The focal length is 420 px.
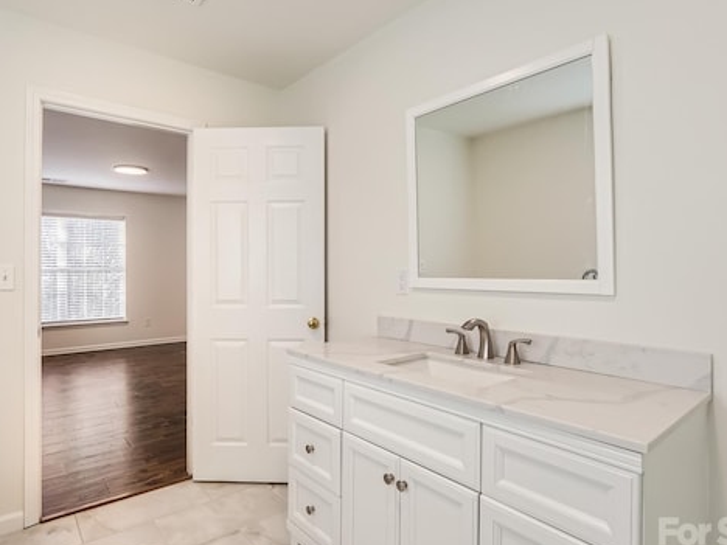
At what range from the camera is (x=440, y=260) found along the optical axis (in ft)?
6.40

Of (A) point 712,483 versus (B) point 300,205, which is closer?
(A) point 712,483

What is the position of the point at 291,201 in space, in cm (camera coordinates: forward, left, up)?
(243, 43, 41)

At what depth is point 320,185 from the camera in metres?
2.45

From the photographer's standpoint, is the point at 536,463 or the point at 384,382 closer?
the point at 536,463

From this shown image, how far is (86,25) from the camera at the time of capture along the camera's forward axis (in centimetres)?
200

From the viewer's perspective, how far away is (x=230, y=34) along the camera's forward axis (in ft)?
7.07

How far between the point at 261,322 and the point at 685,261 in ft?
6.19

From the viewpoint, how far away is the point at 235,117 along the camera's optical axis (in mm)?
2647

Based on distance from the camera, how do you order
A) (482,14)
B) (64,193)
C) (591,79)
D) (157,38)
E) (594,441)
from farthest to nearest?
(64,193), (157,38), (482,14), (591,79), (594,441)

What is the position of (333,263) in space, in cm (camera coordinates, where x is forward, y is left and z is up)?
(247, 19, 5)

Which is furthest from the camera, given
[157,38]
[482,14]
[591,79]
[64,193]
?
[64,193]

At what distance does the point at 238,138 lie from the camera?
94.7 inches

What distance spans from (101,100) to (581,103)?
2.20 m

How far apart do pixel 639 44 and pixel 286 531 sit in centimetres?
230

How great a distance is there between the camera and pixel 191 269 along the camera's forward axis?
2367 mm

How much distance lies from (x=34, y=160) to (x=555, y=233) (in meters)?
2.32

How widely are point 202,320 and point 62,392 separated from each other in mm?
2725

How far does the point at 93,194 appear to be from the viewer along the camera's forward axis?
593cm

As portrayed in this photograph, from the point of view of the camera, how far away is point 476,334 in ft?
5.85

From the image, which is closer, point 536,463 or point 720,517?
point 536,463

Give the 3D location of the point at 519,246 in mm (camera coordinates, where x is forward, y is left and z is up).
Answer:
(1706, -590, 101)

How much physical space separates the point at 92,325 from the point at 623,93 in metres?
6.78
